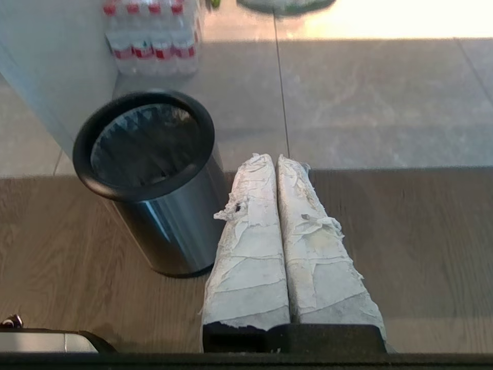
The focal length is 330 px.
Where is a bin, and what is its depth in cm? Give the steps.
Position in the image: (171, 226)
Edge pixels: (120, 216), (215, 139)
Size in pixels = √((215 − 120)² + (216 − 139)²) = 122 px
Actual size ≈ 17.7 cm
Depth = focal length × actual size / size in pixels = 330 × 17.7 / 122 = 47.9 cm
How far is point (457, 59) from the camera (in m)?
1.070
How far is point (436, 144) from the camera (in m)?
0.890
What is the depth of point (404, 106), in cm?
96.3
